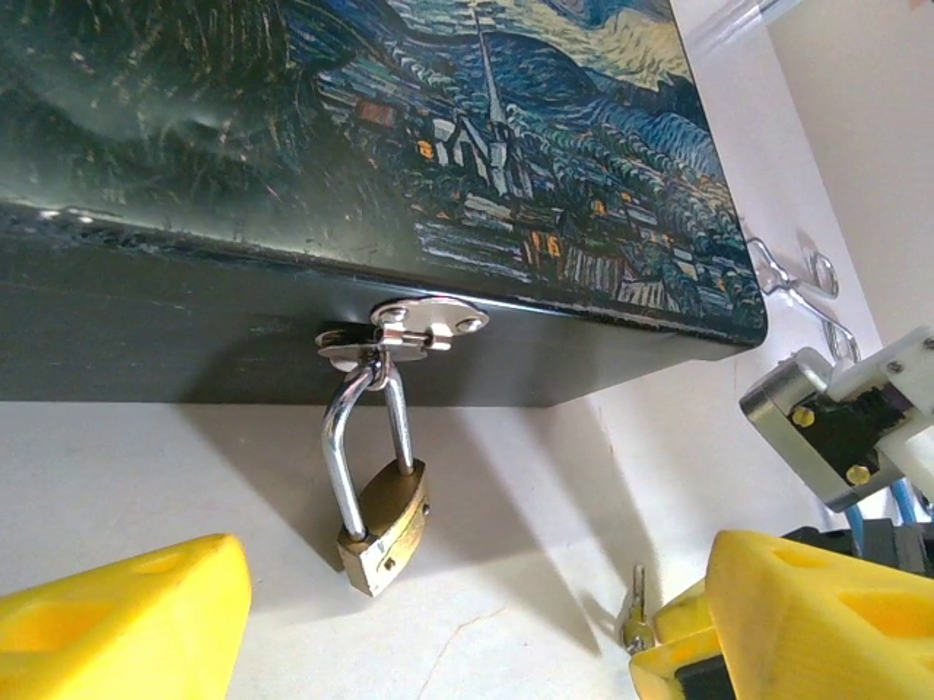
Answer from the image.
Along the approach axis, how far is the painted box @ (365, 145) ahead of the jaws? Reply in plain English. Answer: 1 inch forward.
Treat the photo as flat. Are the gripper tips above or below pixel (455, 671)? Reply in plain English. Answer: In the photo, the gripper tips are above pixel (455, 671).
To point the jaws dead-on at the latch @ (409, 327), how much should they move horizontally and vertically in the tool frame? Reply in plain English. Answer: You'd move 0.5 inches to the left and 1.2 inches up.
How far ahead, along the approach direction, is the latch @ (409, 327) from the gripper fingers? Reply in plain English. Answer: 1 inch forward.
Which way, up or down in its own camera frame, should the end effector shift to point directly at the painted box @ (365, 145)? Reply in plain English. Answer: Up, as the camera sees it.
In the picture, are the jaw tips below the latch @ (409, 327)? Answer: Yes.
